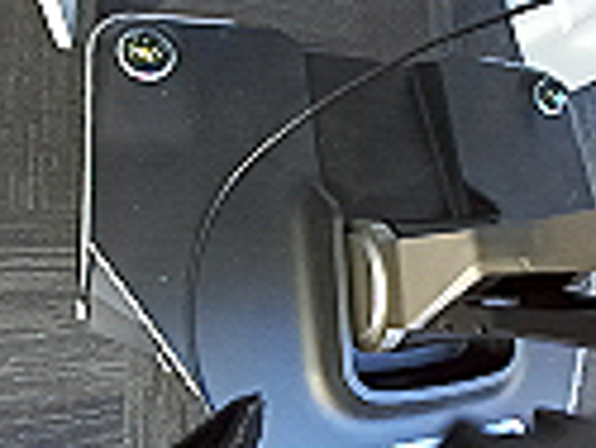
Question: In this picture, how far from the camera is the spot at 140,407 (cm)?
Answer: 66.2

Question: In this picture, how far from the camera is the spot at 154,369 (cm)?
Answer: 67.6

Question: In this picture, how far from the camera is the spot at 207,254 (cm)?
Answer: 41.0

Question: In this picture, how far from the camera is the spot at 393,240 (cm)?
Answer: 35.9

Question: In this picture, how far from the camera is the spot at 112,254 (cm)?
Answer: 38.6

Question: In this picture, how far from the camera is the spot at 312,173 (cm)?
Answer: 46.9

